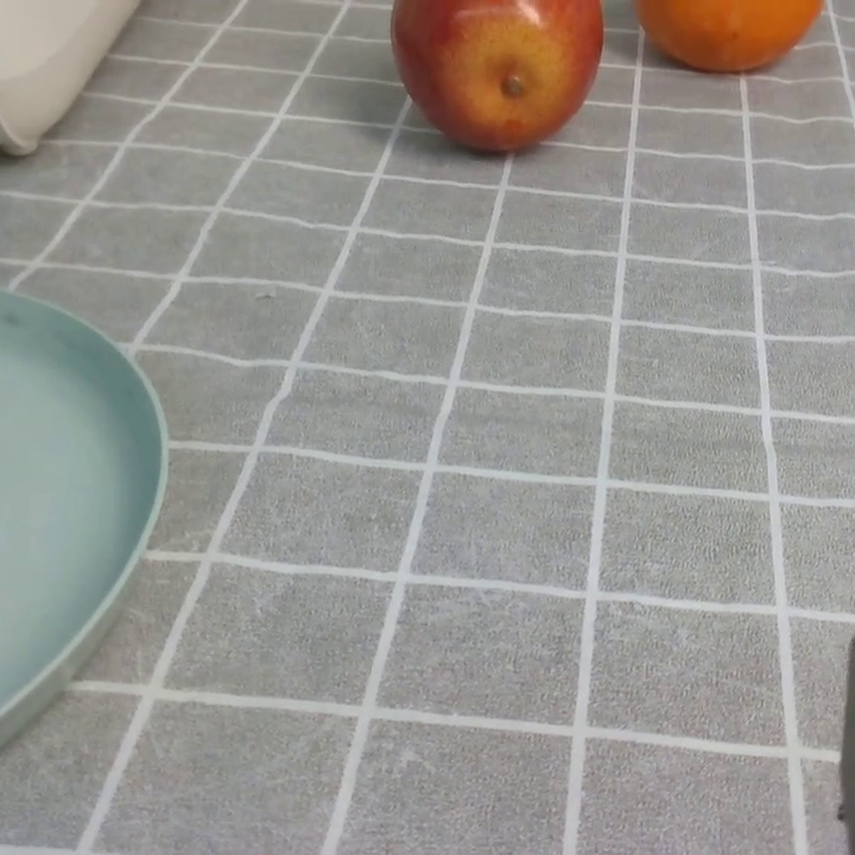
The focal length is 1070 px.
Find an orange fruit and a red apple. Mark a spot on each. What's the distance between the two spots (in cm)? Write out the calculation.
Orange fruit: at (728, 37), depth ≈ 47.7 cm
Red apple: at (495, 57), depth ≈ 39.0 cm
Offset in the image plane ≈ 10.4 cm
Depth offset = 47.7 - 39.0 = 8.7 cm
Distance = sqrt(offset in the image plane^2 + depth offset^2) = sqrt(10.4^2 + 8.7^2) = 13.6 cm
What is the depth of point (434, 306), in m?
0.36
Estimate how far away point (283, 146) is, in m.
0.43
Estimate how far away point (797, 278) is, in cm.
38.4
